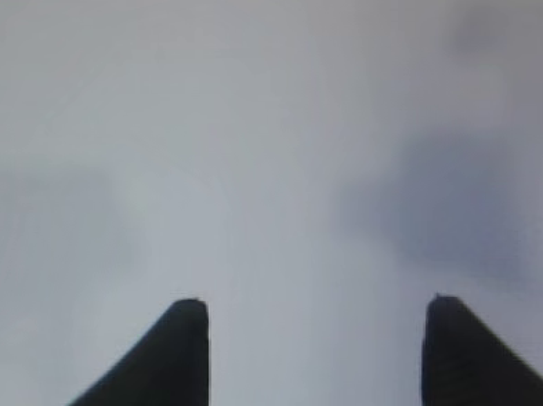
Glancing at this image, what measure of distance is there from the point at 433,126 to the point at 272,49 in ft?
0.281

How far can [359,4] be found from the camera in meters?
0.331

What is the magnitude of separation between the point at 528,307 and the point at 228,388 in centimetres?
13.6

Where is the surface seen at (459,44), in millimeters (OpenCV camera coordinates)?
(92, -77, 326)

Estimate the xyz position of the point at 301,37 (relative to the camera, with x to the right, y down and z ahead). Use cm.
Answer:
(1.5, -8.1, 32.8)

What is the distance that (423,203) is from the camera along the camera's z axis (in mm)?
311

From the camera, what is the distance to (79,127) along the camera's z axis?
0.321 metres

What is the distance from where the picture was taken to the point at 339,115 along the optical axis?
319 millimetres

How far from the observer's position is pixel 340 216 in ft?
1.018

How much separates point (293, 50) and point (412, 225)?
0.334 ft

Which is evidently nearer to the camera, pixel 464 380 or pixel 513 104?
pixel 464 380

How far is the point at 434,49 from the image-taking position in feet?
1.068

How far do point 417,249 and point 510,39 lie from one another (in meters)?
0.115

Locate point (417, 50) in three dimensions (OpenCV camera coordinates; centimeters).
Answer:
(7.1, -7.4, 32.5)

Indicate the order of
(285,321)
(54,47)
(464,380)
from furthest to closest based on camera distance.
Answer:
(54,47), (285,321), (464,380)

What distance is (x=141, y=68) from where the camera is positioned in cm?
32.6

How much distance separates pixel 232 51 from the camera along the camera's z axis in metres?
0.327

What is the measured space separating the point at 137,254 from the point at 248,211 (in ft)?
0.172

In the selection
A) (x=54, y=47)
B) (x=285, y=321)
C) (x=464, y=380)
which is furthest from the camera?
(x=54, y=47)

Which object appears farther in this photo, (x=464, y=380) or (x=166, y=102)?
(x=166, y=102)

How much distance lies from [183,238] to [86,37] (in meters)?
0.109

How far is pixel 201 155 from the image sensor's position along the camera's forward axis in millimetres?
317
